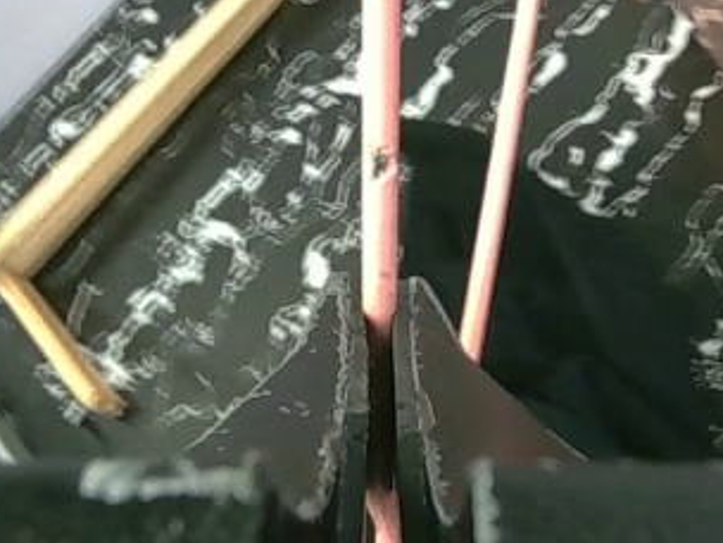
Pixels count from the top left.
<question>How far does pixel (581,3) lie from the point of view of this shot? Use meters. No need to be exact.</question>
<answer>~0.57m</answer>
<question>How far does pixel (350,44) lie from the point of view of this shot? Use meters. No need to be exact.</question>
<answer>~0.63m</answer>
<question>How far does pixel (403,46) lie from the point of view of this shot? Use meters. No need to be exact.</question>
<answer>~0.61m</answer>
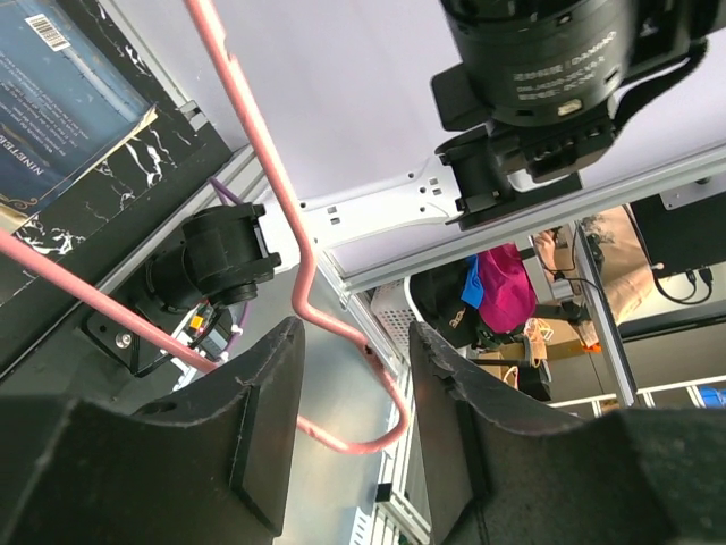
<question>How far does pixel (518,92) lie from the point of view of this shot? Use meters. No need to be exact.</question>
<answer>~0.15m</answer>
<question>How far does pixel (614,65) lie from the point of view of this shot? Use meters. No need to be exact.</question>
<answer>~0.14m</answer>
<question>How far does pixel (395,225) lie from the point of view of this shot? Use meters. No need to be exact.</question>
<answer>~0.42m</answer>
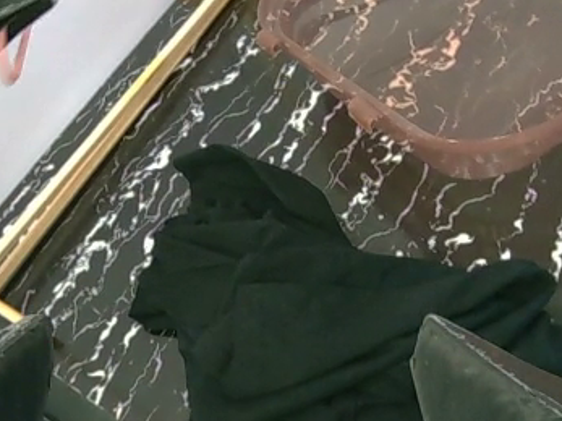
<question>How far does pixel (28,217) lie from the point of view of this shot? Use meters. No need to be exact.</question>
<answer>~0.79m</answer>
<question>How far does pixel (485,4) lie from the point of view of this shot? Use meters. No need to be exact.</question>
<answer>~0.75m</answer>
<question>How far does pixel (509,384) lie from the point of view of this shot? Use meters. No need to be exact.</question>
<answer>~0.10m</answer>
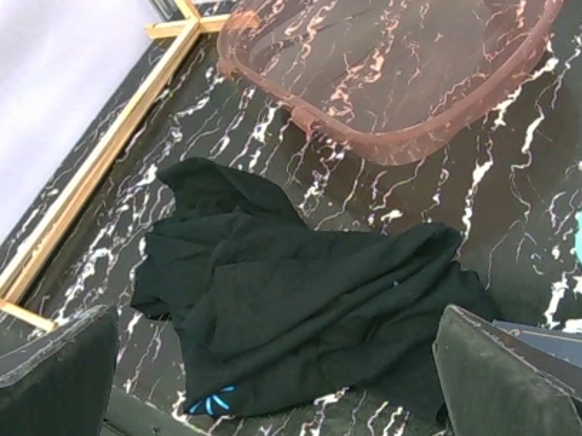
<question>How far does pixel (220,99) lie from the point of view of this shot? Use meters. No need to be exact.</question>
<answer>~0.88m</answer>
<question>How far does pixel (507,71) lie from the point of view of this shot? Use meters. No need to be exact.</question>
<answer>~0.53m</answer>
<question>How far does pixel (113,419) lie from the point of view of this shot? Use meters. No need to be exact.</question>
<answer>~0.61m</answer>
